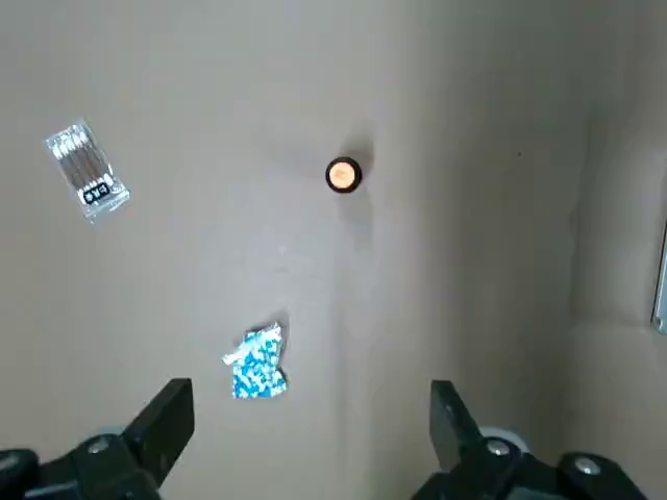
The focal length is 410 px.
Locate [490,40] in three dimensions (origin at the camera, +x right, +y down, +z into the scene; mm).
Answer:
(199, -278, 516)

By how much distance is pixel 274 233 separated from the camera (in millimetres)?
579

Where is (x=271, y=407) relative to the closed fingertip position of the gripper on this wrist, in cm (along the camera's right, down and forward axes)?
(-9.2, 18.8, 47.7)

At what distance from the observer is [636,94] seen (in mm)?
518

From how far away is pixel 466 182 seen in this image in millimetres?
551

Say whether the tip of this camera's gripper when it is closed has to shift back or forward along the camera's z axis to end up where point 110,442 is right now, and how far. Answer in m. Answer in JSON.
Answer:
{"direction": "back", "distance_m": 0.057}

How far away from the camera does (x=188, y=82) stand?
54.7cm

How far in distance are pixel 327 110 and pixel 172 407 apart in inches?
19.12

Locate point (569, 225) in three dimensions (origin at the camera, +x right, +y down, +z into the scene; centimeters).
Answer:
(32.3, -4.2, 55.4)

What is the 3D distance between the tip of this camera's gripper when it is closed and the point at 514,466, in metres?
0.082

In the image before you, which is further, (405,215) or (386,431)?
(386,431)

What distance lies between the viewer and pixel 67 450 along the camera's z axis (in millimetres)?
668

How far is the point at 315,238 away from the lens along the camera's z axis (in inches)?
22.74

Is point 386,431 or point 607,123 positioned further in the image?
point 386,431

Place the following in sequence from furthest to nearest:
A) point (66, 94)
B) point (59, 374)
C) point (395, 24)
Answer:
point (59, 374) → point (66, 94) → point (395, 24)

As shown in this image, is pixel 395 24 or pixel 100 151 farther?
pixel 100 151

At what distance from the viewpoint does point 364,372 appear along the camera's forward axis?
0.613 meters

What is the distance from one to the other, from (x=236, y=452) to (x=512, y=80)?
2.250 feet

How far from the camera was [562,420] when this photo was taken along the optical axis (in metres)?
0.609

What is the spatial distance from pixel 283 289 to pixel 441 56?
38.1 cm

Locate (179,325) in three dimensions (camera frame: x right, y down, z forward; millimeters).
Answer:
(-237, 106, 615)

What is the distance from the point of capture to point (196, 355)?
0.623 m

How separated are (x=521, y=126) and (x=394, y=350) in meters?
0.358

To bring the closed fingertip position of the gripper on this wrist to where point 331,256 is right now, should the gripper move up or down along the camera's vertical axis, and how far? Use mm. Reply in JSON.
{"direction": "up", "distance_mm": 49}

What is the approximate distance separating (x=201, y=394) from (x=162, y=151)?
1.225ft

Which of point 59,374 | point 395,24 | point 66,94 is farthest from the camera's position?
point 59,374

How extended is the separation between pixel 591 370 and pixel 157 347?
2.147 feet
